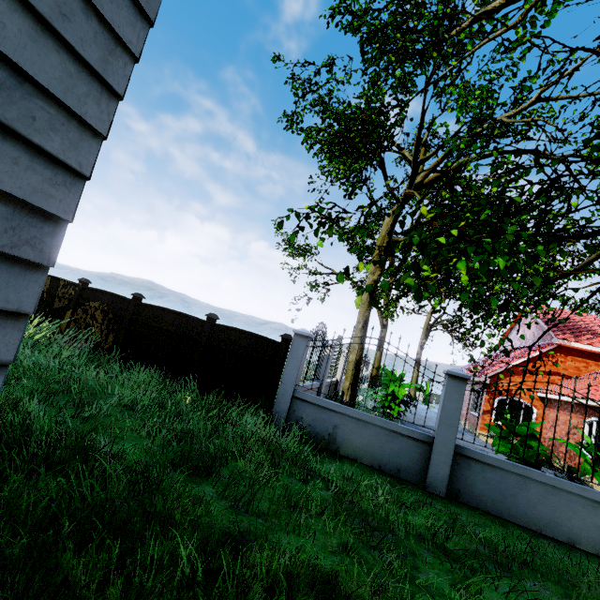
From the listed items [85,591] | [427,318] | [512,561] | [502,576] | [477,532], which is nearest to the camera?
[85,591]

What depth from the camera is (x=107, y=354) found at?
785cm

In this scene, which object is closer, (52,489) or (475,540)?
(52,489)

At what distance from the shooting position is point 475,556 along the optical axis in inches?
136

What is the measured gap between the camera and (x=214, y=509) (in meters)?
3.10

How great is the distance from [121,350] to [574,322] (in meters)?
24.3

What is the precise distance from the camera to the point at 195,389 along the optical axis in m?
7.39

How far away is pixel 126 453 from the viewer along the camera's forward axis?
363 cm

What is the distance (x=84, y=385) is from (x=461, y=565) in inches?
268

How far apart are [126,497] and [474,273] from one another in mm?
3434

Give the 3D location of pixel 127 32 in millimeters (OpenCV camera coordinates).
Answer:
(-925, -1439, 1613)

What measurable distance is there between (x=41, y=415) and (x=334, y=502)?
13.2 feet

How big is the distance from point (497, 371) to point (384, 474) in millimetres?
14920

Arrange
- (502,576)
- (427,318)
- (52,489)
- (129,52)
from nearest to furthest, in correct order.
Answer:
(129,52) < (52,489) < (502,576) < (427,318)

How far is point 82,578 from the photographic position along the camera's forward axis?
6.21ft

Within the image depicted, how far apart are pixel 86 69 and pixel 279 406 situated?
6.39 m

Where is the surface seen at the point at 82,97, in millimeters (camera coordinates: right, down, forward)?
(-1074, -1004, 1484)

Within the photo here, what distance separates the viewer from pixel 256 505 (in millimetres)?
3523

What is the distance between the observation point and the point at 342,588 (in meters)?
2.59

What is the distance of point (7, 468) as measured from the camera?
2.96 m

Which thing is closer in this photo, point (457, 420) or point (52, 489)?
point (52, 489)

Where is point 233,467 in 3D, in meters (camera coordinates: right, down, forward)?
(-0.95, 2.41, 4.32)
